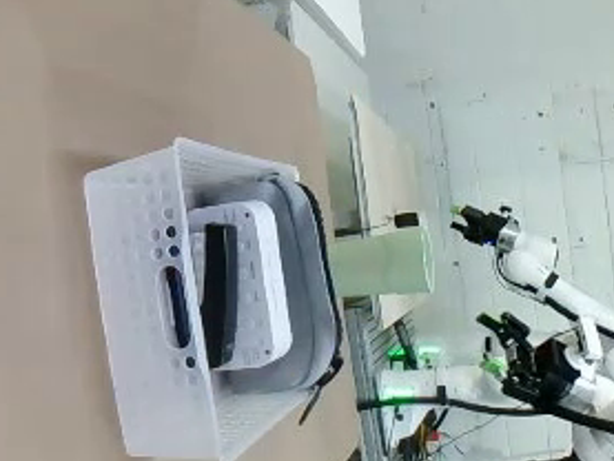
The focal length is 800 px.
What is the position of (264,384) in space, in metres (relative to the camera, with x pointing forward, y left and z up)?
(0.701, 0.039, -0.135)

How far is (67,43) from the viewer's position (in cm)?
53.6

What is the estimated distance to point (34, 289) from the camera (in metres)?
0.465

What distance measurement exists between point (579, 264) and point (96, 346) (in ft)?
12.206

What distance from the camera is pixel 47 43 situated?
0.513 meters

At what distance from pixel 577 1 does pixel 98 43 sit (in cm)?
384.1

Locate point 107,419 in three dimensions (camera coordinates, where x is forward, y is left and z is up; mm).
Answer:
(521, 137, -124)

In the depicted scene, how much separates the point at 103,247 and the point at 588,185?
3.726 meters

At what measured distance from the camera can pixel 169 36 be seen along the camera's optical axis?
71.5 cm

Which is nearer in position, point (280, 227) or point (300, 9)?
point (280, 227)

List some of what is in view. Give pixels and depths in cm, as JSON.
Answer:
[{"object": "basket", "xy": [142, 313], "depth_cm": 52.3}]

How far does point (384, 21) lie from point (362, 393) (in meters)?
2.691

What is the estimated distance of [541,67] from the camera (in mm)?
3999

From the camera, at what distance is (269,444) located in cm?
83.0

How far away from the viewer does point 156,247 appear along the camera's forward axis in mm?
517

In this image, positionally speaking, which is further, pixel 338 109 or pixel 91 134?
pixel 338 109

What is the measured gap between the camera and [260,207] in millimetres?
625

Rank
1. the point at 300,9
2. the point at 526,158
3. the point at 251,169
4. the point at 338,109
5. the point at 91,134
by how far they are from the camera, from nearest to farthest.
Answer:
the point at 91,134
the point at 251,169
the point at 300,9
the point at 338,109
the point at 526,158
